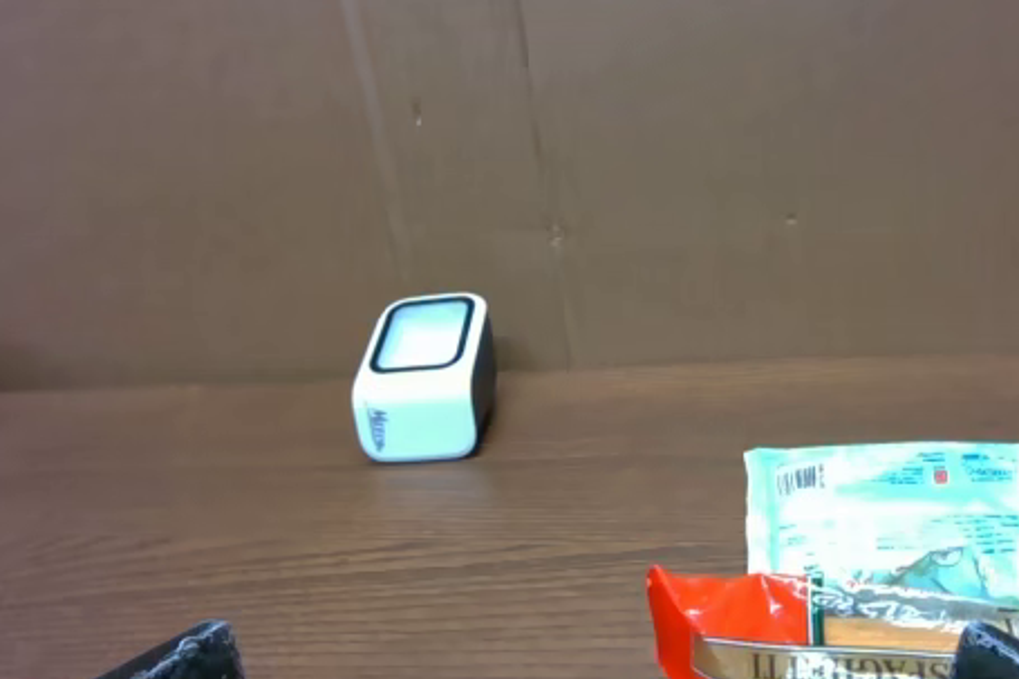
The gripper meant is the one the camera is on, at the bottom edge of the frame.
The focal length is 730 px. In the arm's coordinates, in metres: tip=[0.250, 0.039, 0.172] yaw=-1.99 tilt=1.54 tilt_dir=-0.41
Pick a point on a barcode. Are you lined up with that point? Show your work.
Barcode: at (802, 478)
Where the gripper would land if lowered vertically: below the image
Error right in the image ≈ 0.079 m
Error up in the image ≈ 0.208 m
Image right, in the arm's axes = (cos(yaw), sin(yaw)) = (cos(-1.99), sin(-1.99)) = (-0.407, -0.913)
Image up, in the arm's axes = (-sin(yaw), cos(yaw)) = (0.913, -0.407)
Move = error right × image right + error up × image up = 0.079 × (-0.407, -0.913) + 0.208 × (0.913, -0.407) = (0.158, -0.157) m
New position = tip + move = (0.250, 0.039) + (0.158, -0.157) = (0.408, -0.118) m
Distance to move = √(0.158² + (-0.157)²) = 0.223 m
Lined up (within 0.02 m)? 0.223 ≥ 0.02, so no
